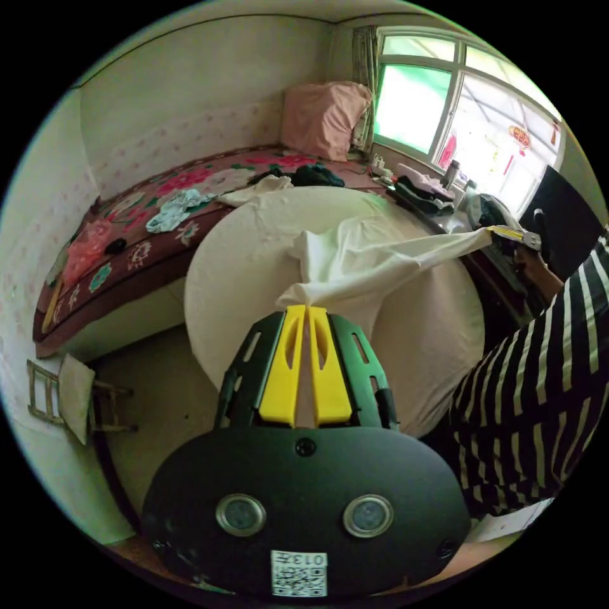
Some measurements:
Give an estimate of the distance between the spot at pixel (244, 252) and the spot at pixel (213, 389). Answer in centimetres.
100.6

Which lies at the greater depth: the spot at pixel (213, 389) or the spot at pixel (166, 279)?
spot at pixel (213, 389)

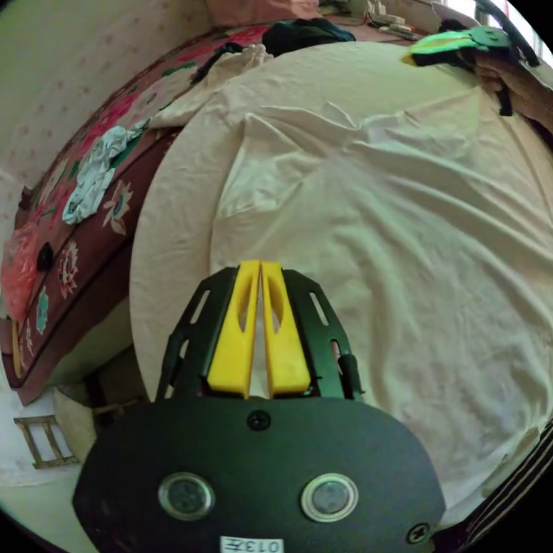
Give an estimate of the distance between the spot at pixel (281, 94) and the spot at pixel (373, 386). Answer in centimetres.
46.7

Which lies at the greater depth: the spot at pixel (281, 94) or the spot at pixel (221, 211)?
spot at pixel (281, 94)

